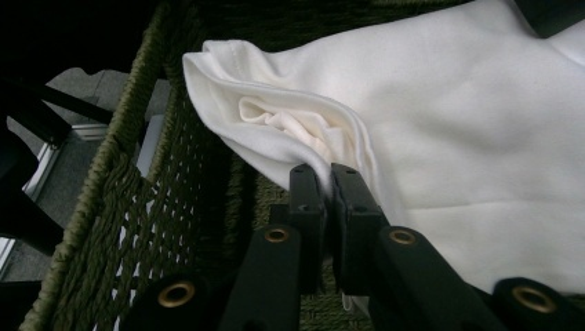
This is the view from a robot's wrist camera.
distance camera to the surface at (x=417, y=86): 17 cm
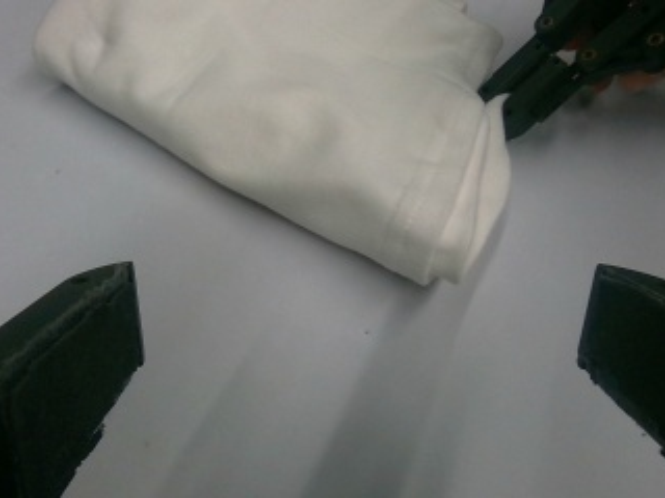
distance camera to the surface at (x=140, y=121): 17 cm
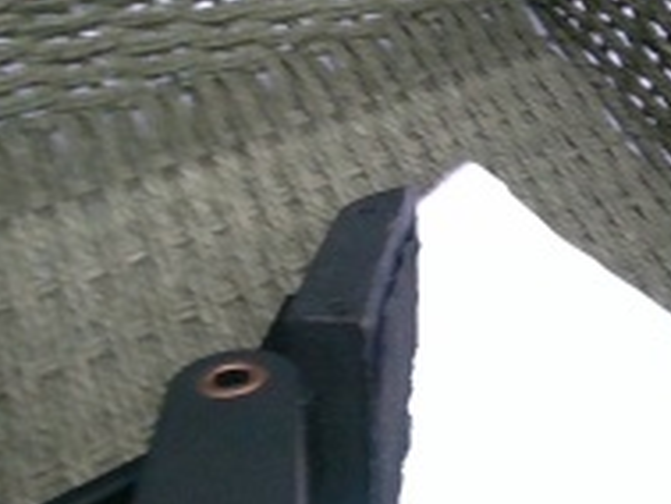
distance camera to the surface at (x=473, y=349): 20 cm
